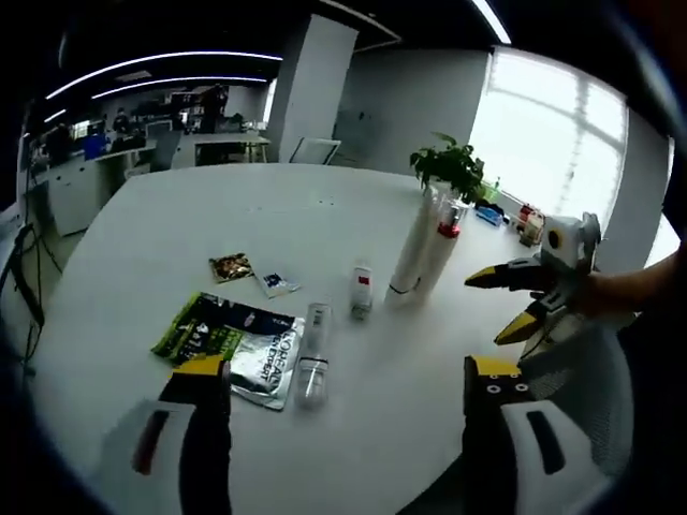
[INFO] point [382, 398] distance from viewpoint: 20 centimeters
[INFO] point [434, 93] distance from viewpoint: 216 centimeters
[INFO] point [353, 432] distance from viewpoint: 16 centimeters
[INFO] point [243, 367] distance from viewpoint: 19 centimeters
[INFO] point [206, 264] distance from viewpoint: 31 centimeters
